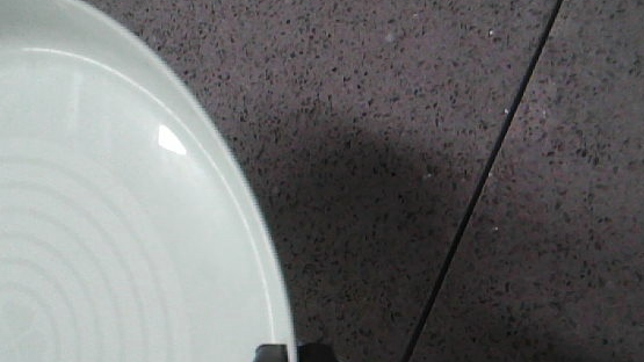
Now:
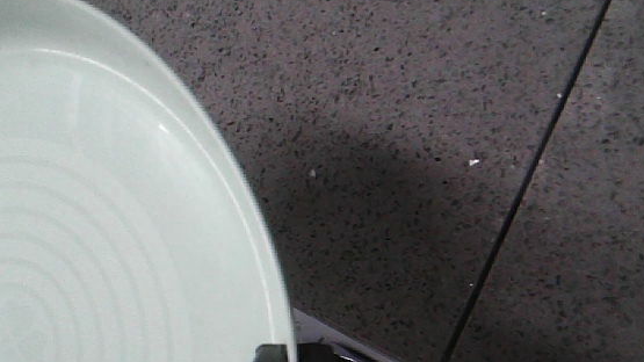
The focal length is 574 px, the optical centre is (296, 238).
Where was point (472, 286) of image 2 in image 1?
[427, 294]
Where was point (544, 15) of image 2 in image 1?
[492, 34]
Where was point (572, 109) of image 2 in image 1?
[519, 124]
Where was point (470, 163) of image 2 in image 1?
[424, 177]
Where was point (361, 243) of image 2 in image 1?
[323, 254]
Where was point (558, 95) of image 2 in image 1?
[506, 111]
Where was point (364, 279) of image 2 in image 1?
[327, 289]
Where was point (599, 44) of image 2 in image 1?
[543, 61]
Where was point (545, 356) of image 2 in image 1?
[497, 361]
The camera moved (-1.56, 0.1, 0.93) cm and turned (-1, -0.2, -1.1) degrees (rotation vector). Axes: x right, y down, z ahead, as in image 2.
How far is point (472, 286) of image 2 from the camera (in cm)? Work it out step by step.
In image 1: (427, 294)
Lens distortion: small
Without the rotation = (427, 294) rotated by (1, 0.2, 1.1) degrees = (428, 286)
Shift in x = 428 - 472 = -44 px
Pixels from centre = 428 - 296 = 132 px
Depth = (focal length * move right - pixels from centre * move ahead) / shift = (574 * (-1.56) - 132 * 0.93) / (-44) = (-895.44 - 122.76) / (-44) = -1018.2 / (-44) = 23.1 cm
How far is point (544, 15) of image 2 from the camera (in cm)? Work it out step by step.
In image 1: (492, 34)
Lens distortion: small
Without the rotation = (492, 34) rotated by (1, 0.2, 1.1) degrees = (499, 26)
Shift in x = 499 - 544 = -45 px
Pixels from centre = 499 - 296 = 203 px
Depth = (focal length * move right - pixels from centre * move ahead) / shift = (574 * (-1.56) - 203 * 0.93) / (-45) = (-895.44 - 188.79) / (-45) = -1084.23 / (-45) = 24.1 cm
